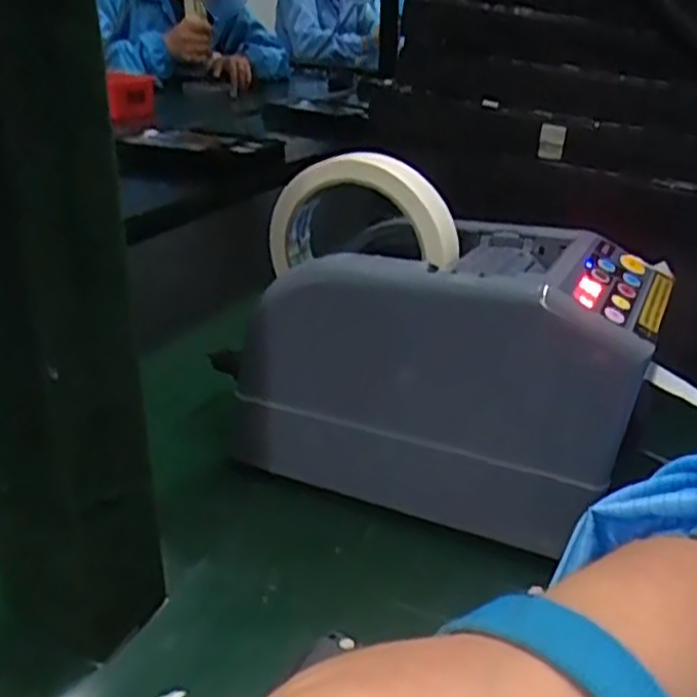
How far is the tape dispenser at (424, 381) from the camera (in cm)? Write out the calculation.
Opposite edges: (268, 244), (696, 403)
Actual size ≈ 23.2 cm
Size in the image = sqrt((696 - 268)^2 + (403 - 244)^2) = 457 px
Focal length ≈ 740 px
Depth = focal length * actual size / size in the image = 740 * 23.2 / 457 = 37.6 cm
